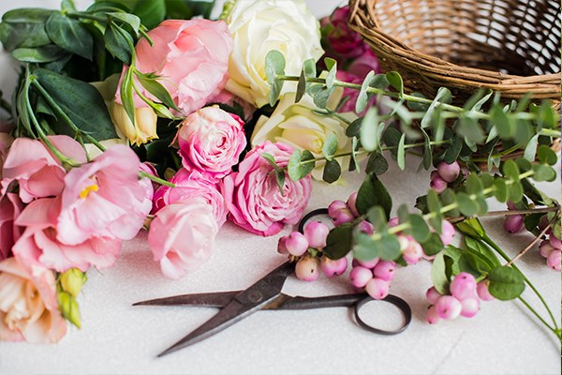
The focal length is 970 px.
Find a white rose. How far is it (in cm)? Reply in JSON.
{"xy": [304, 128], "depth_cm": 72.0}
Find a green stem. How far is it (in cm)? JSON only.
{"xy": [525, 277], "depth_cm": 62.4}
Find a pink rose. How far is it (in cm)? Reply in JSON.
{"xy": [185, 60], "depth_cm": 67.4}
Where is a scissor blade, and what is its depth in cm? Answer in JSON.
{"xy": [239, 307], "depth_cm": 62.5}
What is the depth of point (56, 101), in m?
0.703
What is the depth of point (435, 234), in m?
0.603
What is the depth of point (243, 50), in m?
0.727
